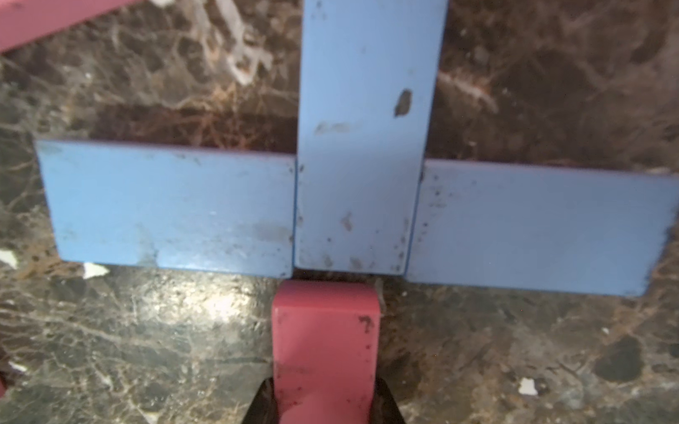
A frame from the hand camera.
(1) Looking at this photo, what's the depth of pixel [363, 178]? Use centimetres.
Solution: Close to 6.6 centimetres.
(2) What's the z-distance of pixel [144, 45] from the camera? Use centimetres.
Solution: About 7.0 centimetres.
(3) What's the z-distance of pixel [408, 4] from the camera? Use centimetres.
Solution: Roughly 5.9 centimetres.
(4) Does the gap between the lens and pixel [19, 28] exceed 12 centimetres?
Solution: no
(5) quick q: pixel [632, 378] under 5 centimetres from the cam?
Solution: no
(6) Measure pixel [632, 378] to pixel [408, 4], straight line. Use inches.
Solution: That's roughly 5.1 inches.
